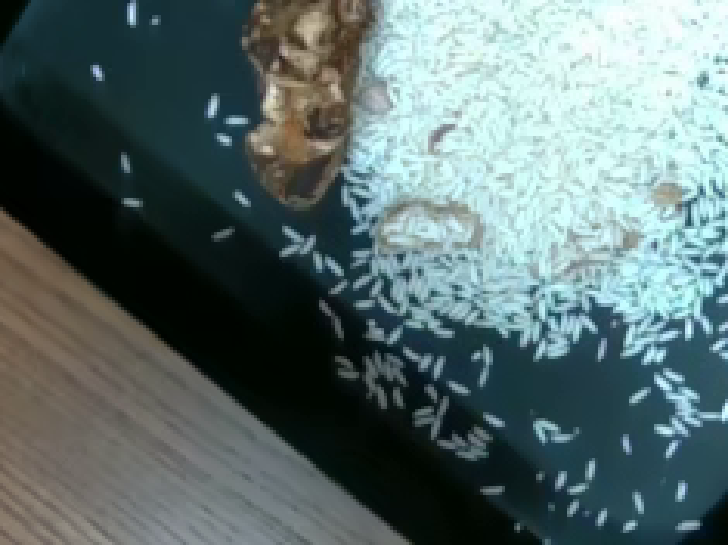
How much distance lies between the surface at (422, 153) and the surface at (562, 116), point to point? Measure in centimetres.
About 3.9 centimetres.
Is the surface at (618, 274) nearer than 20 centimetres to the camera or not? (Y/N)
N
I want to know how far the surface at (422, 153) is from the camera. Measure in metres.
I'd say 0.280 metres.
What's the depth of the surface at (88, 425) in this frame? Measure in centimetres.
Depth: 31.7 centimetres.
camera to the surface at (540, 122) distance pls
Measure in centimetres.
Estimated at 27.3 centimetres.
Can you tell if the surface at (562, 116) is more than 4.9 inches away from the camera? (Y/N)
Y
